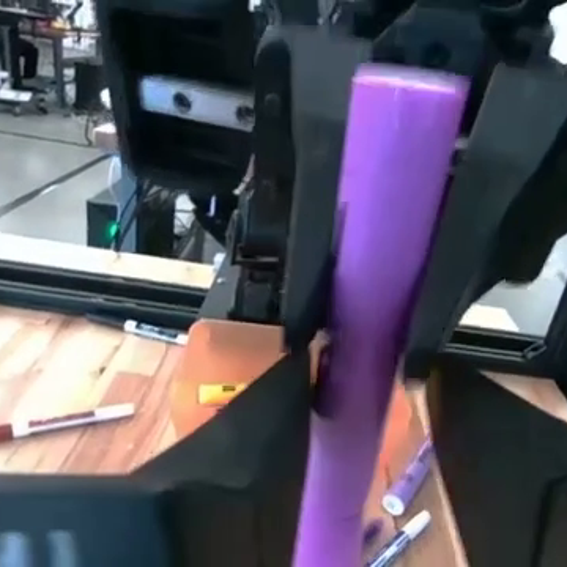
> The blue marker at column 411, row 529, left of the hand or right of it? Tell me briefly.
Right, judging by the image.
> What's the range from the camera to the purple marker at column 397, row 498, in centimetres? No need to be exact. Tell me briefly.
Approximately 39 centimeters.
> Relative to my fingertips, how far to the side is the purple marker at column 397, row 498, in centimetres? No need to be exact. Tell me briefly.
That's 4 centimeters to the right.
> Ignoring left-right and up-down, how far ahead of the fingers along the approach axis is the blue marker at column 411, row 529, in centimetres? No need to be exact. Tell me briefly.
Around 19 centimeters forward.
> In the wrist camera's image, what's the vertical gap between the purple marker at column 397, row 498 and the gripper's pointing direction, in centimetres? No need to be exact. Tell me briefly.
You need 23 centimeters down.
